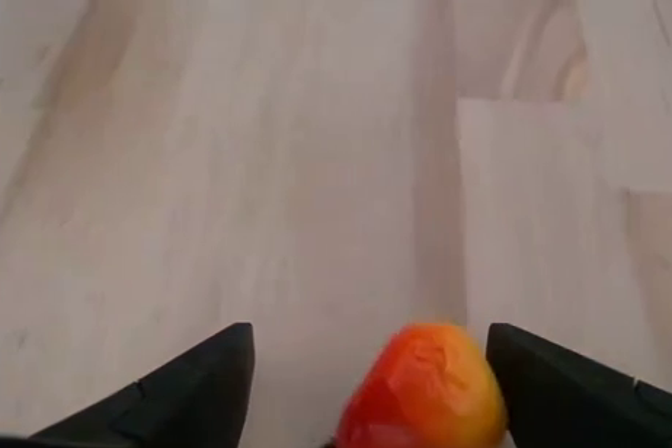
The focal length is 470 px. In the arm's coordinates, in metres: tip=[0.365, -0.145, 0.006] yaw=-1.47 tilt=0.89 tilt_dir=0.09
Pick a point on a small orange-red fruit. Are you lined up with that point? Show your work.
Small orange-red fruit: at (424, 400)
Going straight down, the gripper lands at: (371, 360)
Error right in the image ≈ 0.007 m
Error up in the image ≈ -0.016 m
Image right, in the arm's axes = (cos(yaw), sin(yaw)) = (cos(-1.47), sin(-1.47)) = (0.101, -0.995)
Image up, in the arm's axes = (-sin(yaw), cos(yaw)) = (0.995, 0.101)
Move = error right × image right + error up × image up = 0.007 × (0.101, -0.995) + (-0.016) × (0.995, 0.101) = (-0.015, -0.009) m
New position = tip + move = (0.365, -0.145) + (-0.015, -0.009) = (0.350, -0.154) m
Length of the move = √((-0.015)² + (-0.009)²) = 0.017 m
Lined up (within 0.02 m)? 0.017 < 0.02, so yes
